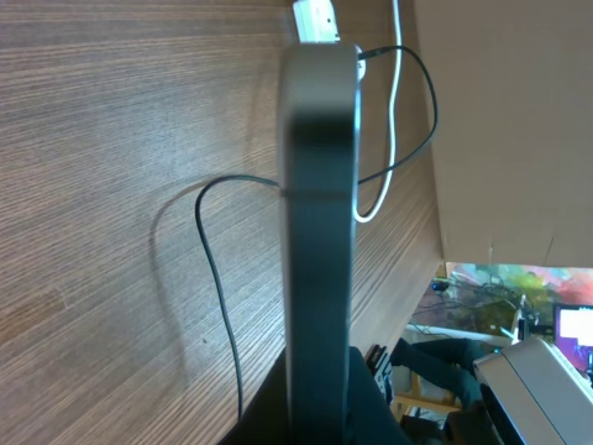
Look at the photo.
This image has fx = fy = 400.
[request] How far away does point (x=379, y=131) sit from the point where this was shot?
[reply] 0.645 meters.
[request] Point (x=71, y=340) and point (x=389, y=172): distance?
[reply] 0.527 meters.
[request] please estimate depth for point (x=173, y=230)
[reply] 0.339 meters.
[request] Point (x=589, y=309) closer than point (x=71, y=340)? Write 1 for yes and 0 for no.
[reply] 0
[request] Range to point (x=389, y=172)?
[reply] 0.671 meters.
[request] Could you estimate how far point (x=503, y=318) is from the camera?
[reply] 1.998 meters.
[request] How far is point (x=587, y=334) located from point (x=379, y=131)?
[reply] 2.013 meters.
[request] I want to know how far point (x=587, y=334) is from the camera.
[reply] 1.942 meters.
